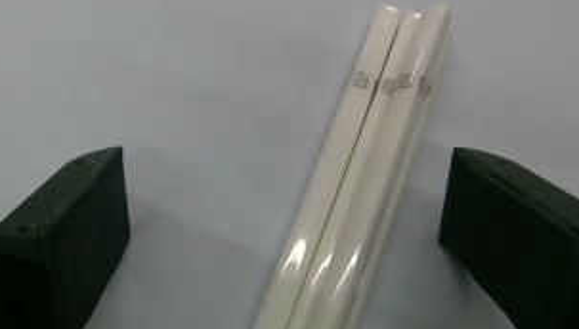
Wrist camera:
- the chopsticks at (360, 196) distance from lens: 10 cm
- depth reading for the surface at (371, 148): 11 cm
- the surface at (509, 108) camera range: 13 cm
- the surface at (176, 305) depth (from camera): 9 cm
